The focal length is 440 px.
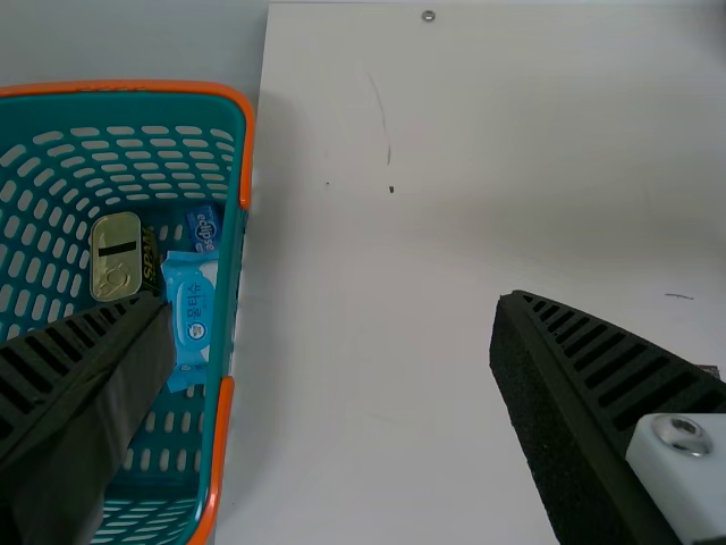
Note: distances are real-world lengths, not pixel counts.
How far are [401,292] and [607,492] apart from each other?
12.00 inches

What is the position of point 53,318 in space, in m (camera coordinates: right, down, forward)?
(-0.318, 0.055, 0.451)

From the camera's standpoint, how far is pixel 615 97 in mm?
429

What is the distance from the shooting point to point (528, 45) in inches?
17.68

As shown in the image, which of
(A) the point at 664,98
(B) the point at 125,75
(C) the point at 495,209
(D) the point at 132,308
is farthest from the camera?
(B) the point at 125,75

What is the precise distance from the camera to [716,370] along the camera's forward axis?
1.137 ft

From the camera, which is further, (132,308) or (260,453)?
(260,453)

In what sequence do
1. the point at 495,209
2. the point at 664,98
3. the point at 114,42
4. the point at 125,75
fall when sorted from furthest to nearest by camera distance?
the point at 125,75 → the point at 114,42 → the point at 664,98 → the point at 495,209

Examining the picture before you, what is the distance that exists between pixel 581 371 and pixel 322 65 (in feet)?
1.408

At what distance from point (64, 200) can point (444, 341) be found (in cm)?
42.1

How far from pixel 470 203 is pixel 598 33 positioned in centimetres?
24.6

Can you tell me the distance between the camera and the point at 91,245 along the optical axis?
47.8 cm

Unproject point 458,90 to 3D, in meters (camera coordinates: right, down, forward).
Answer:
(0.094, -0.172, 0.432)

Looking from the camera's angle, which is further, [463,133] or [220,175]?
[220,175]

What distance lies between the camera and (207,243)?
1.653 feet

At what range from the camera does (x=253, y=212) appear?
0.391 m

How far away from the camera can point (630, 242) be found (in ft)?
1.247

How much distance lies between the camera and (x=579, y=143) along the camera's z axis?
412 mm

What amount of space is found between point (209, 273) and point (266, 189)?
12.4 centimetres

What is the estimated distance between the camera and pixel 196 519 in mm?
261

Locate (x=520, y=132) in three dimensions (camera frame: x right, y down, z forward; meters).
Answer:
(0.148, -0.126, 0.417)

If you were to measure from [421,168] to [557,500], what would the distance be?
351 mm

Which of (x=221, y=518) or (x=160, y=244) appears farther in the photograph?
(x=160, y=244)
